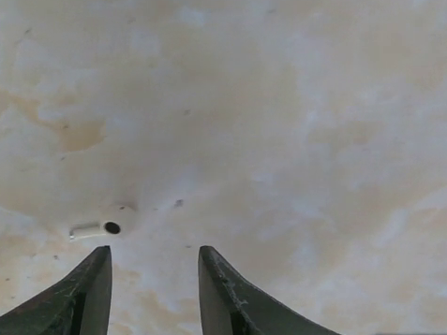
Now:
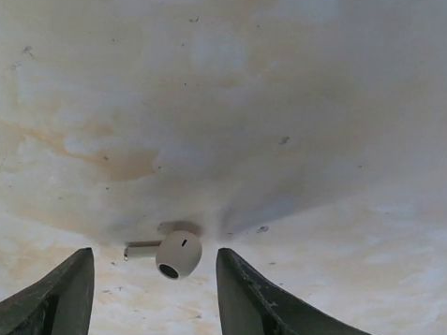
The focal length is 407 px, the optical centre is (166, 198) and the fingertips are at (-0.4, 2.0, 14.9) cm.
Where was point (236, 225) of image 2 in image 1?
[160, 199]
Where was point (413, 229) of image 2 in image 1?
[282, 202]
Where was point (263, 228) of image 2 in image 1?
[179, 202]
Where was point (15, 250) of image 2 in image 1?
out of view
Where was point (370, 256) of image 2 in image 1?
[256, 232]
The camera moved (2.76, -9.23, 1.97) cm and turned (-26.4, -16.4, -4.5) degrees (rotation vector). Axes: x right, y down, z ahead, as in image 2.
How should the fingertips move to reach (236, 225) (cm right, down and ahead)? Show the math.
In image 1: (160, 199)
Lens distortion: small
Without the rotation = (160, 199) rotated by (26.4, 16.4, 4.5) degrees = (296, -4)
Parallax in y = -4 - 225 = -229 px
Pixels from centre = -4 - 198 = -202 px
Depth = (focal length × move down - pixels from centre × move ahead) / parallax = (407 × (-9.23) - (-202) × 1.97) / (-229) = (-3756.61 - (-397.94)) / (-229) = -3358.67 / (-229) = 14.7 cm
Right of the camera = (x - centre x) × depth / focal length = (236 - 166) × 14.7 / 407 = 2.5 cm
Down from the camera = (y - centre y) × depth / focal length = (225 - 198) × 14.7 / 407 = 1.0 cm
Offset = (right, down, depth) - fingertips = (2.5, 1.0, 14.7) - (-0.4, 2.0, 14.9) = (2.9, -1.0, -0.2) cm
Between the fingers? maybe
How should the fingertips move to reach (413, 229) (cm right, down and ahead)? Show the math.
In image 1: (282, 202)
Lens distortion: small
Without the rotation = (282, 202) rotated by (26.4, 16.4, 4.5) degrees = (456, 3)
Parallax in y = 3 - 229 = -226 px
Pixels from centre = 3 - 198 = -195 px
Depth = (focal length × move down - pixels from centre × move ahead) / parallax = (407 × (-9.23) - (-195) × 1.97) / (-226) = (-3756.61 - (-384.15)) / (-226) = -3372.46 / (-226) = 14.9 cm
Right of the camera = (x - centre x) × depth / focal length = (413 - 166) × 14.9 / 407 = 9.0 cm
Down from the camera = (y - centre y) × depth / focal length = (229 - 198) × 14.9 / 407 = 1.1 cm
Offset = (right, down, depth) - fingertips = (9.0, 1.1, 14.9) - (-0.4, 2.0, 14.9) = (9.4, -0.9, 0.0) cm
Between the fingers? no
